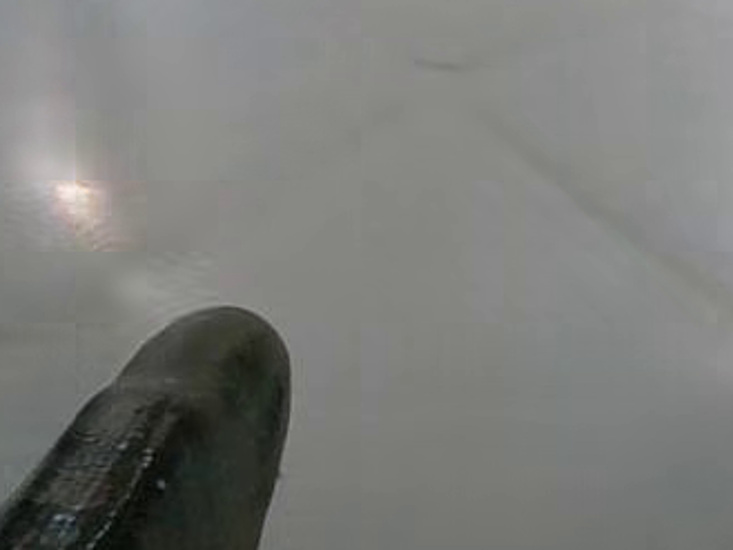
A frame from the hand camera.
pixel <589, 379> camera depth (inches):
5.7
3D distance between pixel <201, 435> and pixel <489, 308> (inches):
3.5
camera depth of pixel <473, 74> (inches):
8.2
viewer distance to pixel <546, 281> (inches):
6.4
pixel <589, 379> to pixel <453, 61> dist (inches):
3.7
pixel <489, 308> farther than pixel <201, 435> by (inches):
3.2
